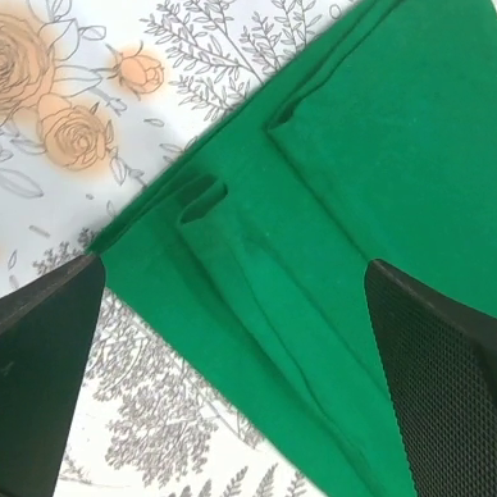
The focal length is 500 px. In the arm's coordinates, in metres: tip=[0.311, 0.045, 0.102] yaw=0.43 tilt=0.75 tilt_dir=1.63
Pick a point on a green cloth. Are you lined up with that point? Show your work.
Green cloth: at (437, 128)
Going straight down, the gripper lands at: (187, 230)
Error right in the picture ≈ 0.139 m
Error up in the picture ≈ 0.039 m
Picture right, in the arm's axes = (cos(yaw), sin(yaw)) = (cos(0.43), sin(0.43)) = (0.909, 0.417)
Picture up, in the arm's axes = (-sin(yaw), cos(yaw)) = (-0.417, 0.909)
Move = error right * picture right + error up * picture up = 0.139 * (0.909, 0.417) + 0.039 * (-0.417, 0.909) = (0.110, 0.093) m
Target = tip + move = (0.311, 0.045) + (0.110, 0.093) = (0.421, 0.138) m
Length of the move = sqrt(0.110^2 + 0.093^2) = 0.144 m
Lined up (within 0.02 m)? 0.144 >= 0.02, so no
